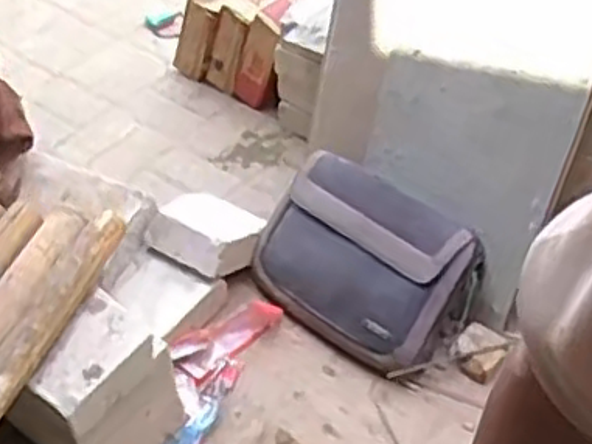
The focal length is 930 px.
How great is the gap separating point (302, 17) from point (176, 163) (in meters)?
0.425

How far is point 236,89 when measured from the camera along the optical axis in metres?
2.088

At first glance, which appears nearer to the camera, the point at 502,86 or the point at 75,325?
the point at 75,325

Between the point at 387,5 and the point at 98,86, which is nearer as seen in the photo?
the point at 387,5

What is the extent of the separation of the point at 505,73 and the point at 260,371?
2.103 feet

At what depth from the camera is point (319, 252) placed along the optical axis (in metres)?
1.632

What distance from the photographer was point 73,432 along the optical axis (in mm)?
1239

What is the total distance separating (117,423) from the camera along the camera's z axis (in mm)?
1368

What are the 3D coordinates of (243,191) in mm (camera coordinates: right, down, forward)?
(-110, -63, 1928)

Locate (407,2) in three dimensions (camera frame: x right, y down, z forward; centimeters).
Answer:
(18.6, -36.8, 156.3)

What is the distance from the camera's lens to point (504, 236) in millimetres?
1499

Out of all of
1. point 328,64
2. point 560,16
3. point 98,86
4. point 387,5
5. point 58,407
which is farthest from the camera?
point 98,86

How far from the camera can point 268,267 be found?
5.572ft

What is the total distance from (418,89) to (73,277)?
0.647m

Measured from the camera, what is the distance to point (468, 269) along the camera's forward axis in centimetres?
153.9

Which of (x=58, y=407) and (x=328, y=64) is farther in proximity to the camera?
(x=328, y=64)

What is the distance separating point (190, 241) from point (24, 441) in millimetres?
439

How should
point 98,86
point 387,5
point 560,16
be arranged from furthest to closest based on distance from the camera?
point 98,86 > point 387,5 > point 560,16

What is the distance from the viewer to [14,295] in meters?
1.270

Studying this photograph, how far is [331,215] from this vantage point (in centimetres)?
162.1

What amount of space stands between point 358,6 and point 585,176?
1.561 feet

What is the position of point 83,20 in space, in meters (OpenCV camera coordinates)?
(-0.566, -0.536, 2.421)

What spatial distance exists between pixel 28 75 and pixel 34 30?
0.173 meters
